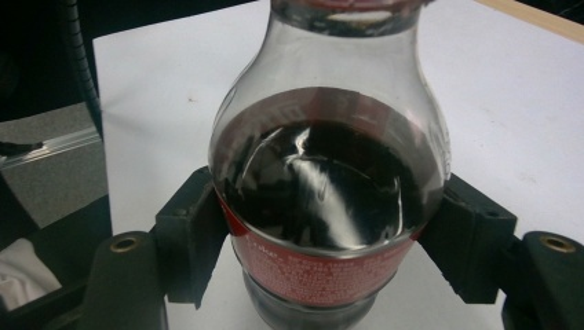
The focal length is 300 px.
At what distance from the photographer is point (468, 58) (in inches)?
12.66

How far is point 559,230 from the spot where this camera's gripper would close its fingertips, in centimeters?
17.8

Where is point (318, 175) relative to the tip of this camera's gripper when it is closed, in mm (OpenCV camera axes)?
(-3, -4, -45)

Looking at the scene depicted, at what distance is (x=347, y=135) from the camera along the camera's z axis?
0.224 ft

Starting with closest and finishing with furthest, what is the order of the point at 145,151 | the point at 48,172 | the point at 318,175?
the point at 318,175, the point at 145,151, the point at 48,172

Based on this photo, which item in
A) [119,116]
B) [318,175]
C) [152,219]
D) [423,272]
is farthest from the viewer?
[119,116]

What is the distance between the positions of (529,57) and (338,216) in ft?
1.212

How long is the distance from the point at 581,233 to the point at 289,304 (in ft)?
0.665

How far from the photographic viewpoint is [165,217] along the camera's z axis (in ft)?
0.232

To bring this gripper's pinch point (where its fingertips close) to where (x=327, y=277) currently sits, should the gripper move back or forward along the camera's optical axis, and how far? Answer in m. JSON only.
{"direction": "back", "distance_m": 0.040}

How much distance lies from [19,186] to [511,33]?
161.5cm

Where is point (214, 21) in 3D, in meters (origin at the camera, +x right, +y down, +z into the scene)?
(-0.108, -0.201, 0.418)

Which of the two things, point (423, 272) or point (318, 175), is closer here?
point (318, 175)

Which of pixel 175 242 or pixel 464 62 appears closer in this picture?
pixel 175 242

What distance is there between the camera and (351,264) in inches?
2.73

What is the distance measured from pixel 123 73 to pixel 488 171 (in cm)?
37.9

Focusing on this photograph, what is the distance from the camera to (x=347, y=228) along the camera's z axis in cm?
6.7

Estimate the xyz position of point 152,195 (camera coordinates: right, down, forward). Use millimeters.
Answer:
(-105, 24, 226)

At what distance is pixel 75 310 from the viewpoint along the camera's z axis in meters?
0.065

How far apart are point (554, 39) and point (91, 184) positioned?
1401 millimetres

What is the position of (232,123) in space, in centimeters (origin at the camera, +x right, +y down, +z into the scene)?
(-1.5, -1.1, 7.7)

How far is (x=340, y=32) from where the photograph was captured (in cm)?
6.1

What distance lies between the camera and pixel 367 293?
0.278ft

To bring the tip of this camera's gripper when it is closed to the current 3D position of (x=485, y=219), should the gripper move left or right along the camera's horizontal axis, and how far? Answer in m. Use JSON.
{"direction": "right", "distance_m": 0.038}

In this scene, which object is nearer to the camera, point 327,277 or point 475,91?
point 327,277

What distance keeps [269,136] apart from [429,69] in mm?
298

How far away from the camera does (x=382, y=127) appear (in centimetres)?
6.9
